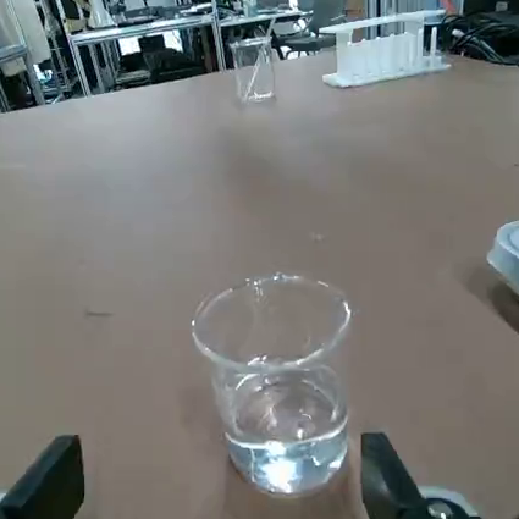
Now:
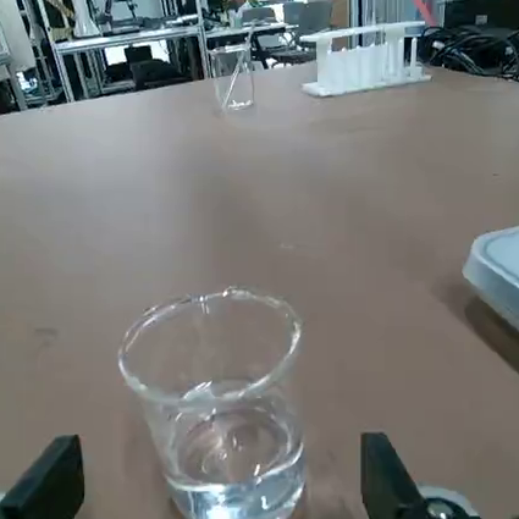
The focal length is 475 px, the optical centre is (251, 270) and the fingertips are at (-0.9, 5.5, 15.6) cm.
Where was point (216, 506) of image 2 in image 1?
[273, 462]
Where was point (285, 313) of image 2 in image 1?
[334, 295]
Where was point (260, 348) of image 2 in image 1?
[311, 326]
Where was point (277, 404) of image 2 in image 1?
[325, 377]
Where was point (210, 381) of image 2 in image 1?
[265, 355]
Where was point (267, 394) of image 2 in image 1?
[315, 367]
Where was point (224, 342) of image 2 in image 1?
[276, 321]
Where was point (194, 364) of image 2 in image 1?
[251, 339]
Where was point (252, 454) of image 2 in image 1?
[300, 421]
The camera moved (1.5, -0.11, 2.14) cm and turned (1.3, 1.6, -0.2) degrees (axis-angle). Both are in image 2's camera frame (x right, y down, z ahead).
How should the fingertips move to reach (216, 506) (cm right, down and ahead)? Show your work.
Match in image 1: (273, 462)
Lens distortion: small
Without the rotation = (273, 462) rotated by (-1.3, -1.6, 0.2) degrees = (259, 475)
Shift in x = 259 − 216 = 43 px
Pixels from centre = 259 − 251 = 8 px
Depth = (focal length × move right − pixels from centre × move ahead) / shift = (475 × 1.5 − 8 × 2.14) / 43 = (712.5 − 17.12) / 43 = 695.38 / 43 = 16.2 cm
Right of the camera = (x − centre x) × depth / focal length = (216 − 251) × 16.2 / 475 = -1.2 cm
Down from the camera = (y − centre y) × depth / focal length = (506 − 270) × 16.2 / 475 = 8.0 cm
From the fingertips = (right, down, depth) − fingertips = (-1.2, 8.0, 16.2) − (-0.9, 5.5, 15.6) = (-0.3, 2.5, 0.6) cm
Between the fingers? no
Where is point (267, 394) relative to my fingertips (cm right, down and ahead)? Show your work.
Match in image 1: (315, 367)
Lens distortion: small
Without the rotation = (315, 367) rotated by (-1.3, -1.6, 0.2) degrees = (301, 378)
Shift in x = 301 − 267 = 34 px
Pixels from centre = 301 − 251 = 50 px
Depth = (focal length × move right − pixels from centre × move ahead) / shift = (475 × 1.5 − 50 × 2.14) / 34 = (712.5 − 107) / 34 = 605.5 / 34 = 17.8 cm
Right of the camera = (x − centre x) × depth / focal length = (267 − 251) × 17.8 / 475 = 0.6 cm
Down from the camera = (y − centre y) × depth / focal length = (394 − 270) × 17.8 / 475 = 4.6 cm
From the fingertips = (right, down, depth) − fingertips = (0.6, 4.6, 17.8) − (-0.9, 5.5, 15.6) = (1.5, -0.9, 2.2) cm
Between the fingers? no
